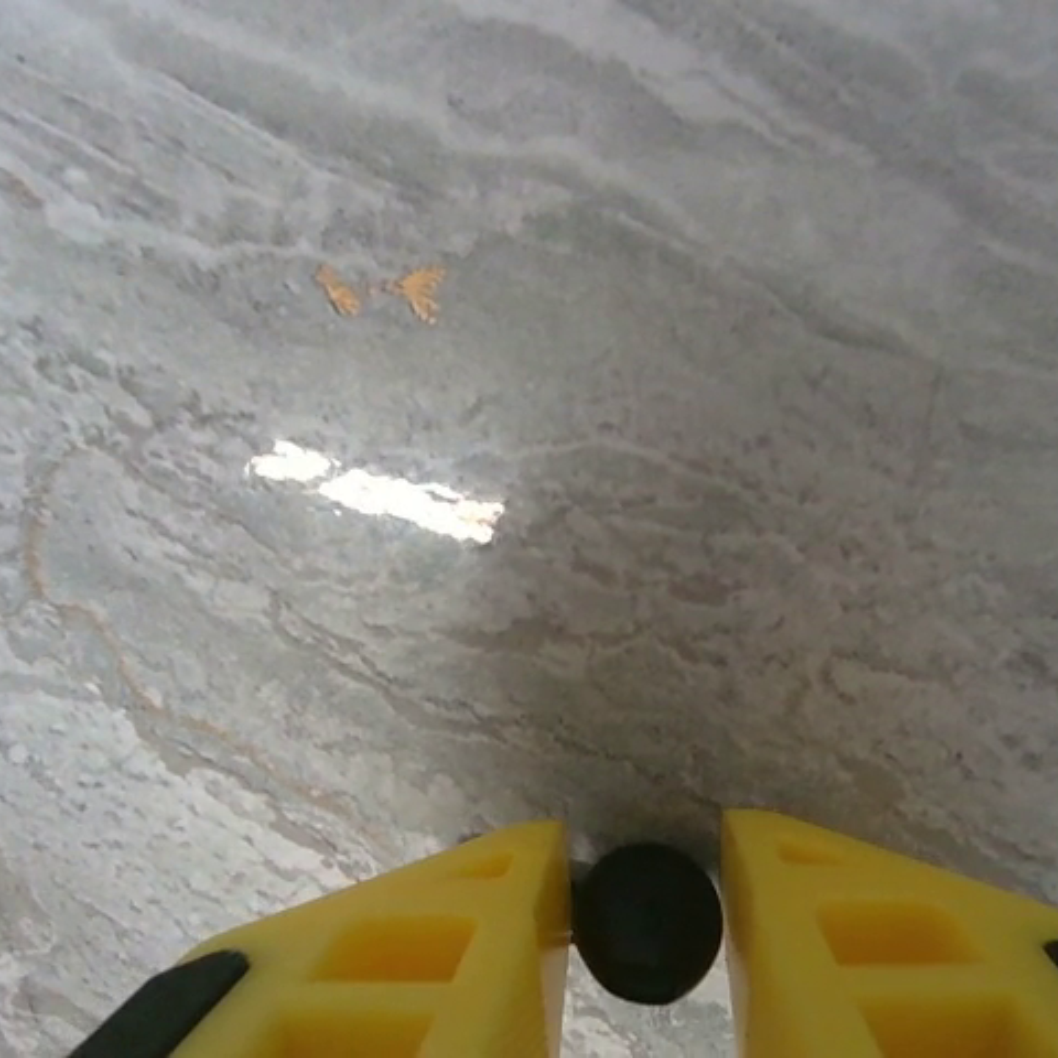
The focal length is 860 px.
Query: distance camera the small round black earbud
[cm]
Result: 8.4 cm or so.
Query: Can you estimate how wide the small round black earbud actually is (cm)?
Result: About 1.5 cm.
